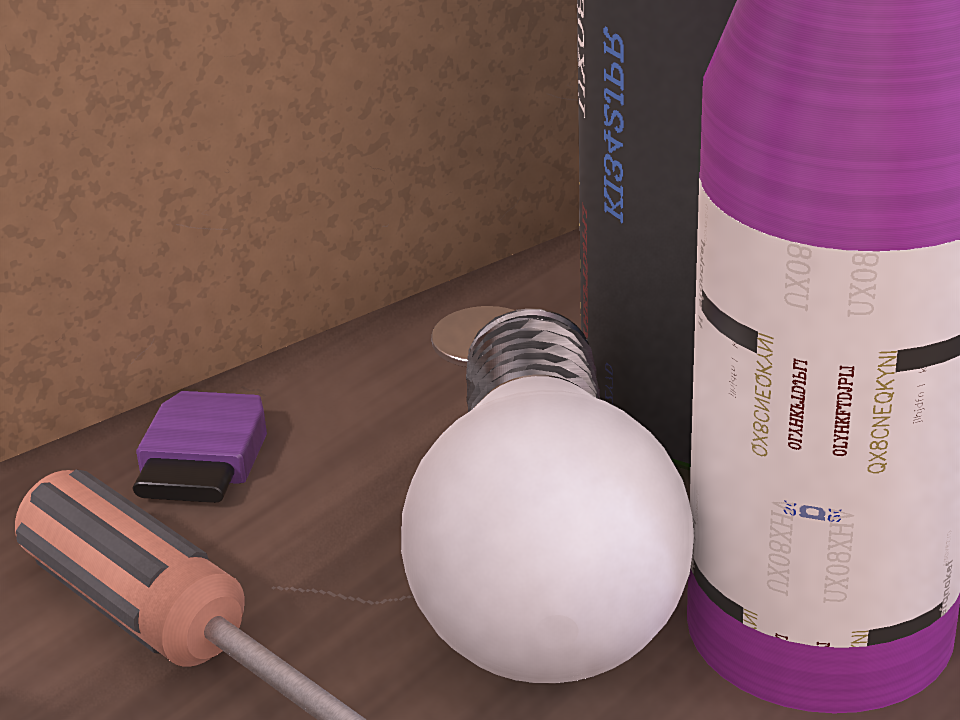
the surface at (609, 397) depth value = 0.361 m.
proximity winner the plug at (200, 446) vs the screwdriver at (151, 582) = The screwdriver.
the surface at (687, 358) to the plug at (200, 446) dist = 0.102 m.
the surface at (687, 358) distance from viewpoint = 0.339 m.
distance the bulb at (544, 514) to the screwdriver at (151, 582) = 0.076 m.
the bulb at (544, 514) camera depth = 0.277 m.
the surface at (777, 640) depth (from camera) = 0.293 m.
